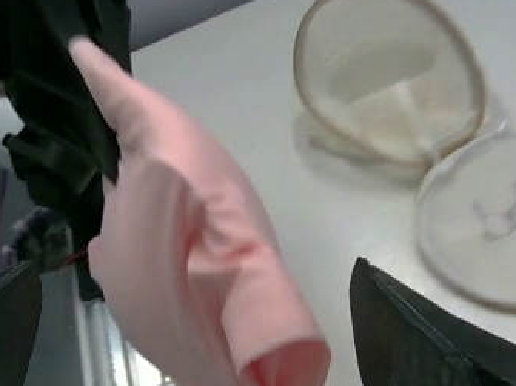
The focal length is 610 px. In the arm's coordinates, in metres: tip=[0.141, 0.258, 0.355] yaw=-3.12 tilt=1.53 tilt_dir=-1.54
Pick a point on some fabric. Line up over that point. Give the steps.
Fabric: pixel (199, 291)
Going straight down, the gripper lands at: (232, 335)
Gap right in the picture ≈ -0.013 m
Gap up in the picture ≈ 0.019 m
Picture right, in the arm's axes = (cos(yaw), sin(yaw)) = (cos(-3.12), sin(-3.12)) = (-1.000, -0.022)
Picture up, in the arm's axes = (-sin(yaw), cos(yaw)) = (0.022, -1.000)
Move = gap right * picture right + gap up * picture up = -0.013 * (-1.000, -0.022) + 0.019 * (0.022, -1.000) = (0.013, -0.019) m
Target = tip + move = (0.141, 0.258) + (0.013, -0.019) = (0.154, 0.239) m
Distance to move = sqrt(0.013^2 + (-0.019)^2) = 0.023 m
Lined up before moving (within 0.02 m)? 0.023 >= 0.02, so no
